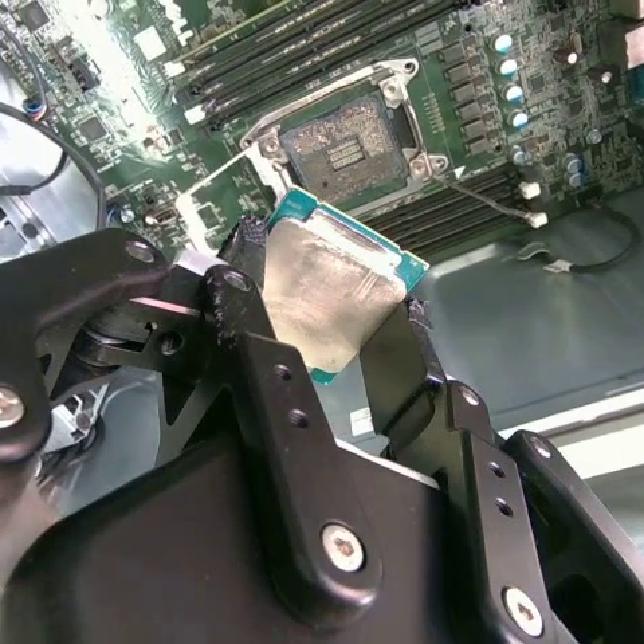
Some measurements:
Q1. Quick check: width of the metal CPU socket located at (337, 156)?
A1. 0.06 m.

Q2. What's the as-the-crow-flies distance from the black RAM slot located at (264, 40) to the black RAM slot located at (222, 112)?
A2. 0.04 m.

